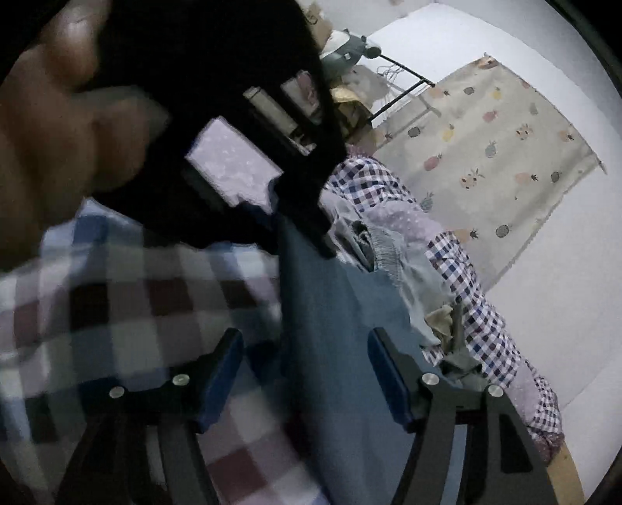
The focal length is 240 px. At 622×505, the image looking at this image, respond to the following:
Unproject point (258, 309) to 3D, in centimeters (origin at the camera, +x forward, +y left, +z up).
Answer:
(15.5, 3.2, -2.6)

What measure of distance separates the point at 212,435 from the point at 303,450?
5.3cm

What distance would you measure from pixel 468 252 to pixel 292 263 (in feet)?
4.228

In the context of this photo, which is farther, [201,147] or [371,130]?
[371,130]

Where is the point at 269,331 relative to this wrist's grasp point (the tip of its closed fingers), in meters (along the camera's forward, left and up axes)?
(0.021, 0.025, -0.003)

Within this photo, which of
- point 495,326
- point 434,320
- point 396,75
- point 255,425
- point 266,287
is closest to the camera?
point 255,425

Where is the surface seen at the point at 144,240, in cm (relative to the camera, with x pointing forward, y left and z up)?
(11.8, 9.7, 1.8)

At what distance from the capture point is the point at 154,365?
0.278ft

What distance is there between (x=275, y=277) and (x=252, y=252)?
0.028 meters

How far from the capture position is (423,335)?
42.4 cm

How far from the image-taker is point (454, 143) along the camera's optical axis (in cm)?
109.7

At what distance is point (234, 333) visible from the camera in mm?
105

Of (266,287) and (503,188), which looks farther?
(503,188)

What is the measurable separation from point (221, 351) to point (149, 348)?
3.7cm

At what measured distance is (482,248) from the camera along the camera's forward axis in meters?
1.026

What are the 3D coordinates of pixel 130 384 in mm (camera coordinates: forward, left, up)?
(71, 73, -48)

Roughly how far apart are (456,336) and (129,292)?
0.690 metres

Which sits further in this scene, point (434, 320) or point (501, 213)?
point (501, 213)

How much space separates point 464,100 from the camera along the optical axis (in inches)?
40.06

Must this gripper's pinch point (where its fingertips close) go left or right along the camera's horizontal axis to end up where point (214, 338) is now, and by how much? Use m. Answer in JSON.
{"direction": "left", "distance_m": 0.051}

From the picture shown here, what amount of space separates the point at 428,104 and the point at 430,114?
0.093m

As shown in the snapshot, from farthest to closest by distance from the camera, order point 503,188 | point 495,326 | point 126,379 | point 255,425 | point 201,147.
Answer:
point 503,188, point 495,326, point 201,147, point 255,425, point 126,379

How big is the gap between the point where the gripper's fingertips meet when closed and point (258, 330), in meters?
0.034

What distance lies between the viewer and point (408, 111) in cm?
122.8

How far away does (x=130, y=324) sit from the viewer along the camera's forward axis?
3.40 inches

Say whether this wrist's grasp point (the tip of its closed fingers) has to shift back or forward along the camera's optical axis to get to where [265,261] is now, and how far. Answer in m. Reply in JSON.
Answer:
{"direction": "forward", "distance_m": 0.065}

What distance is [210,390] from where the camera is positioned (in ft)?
0.230
